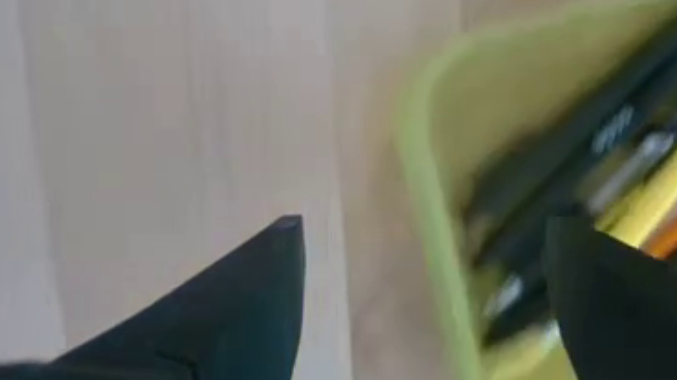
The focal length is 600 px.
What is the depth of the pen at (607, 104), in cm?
22.4
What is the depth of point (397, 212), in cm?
20.4
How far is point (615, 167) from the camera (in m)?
0.220
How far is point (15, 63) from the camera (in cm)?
16.7
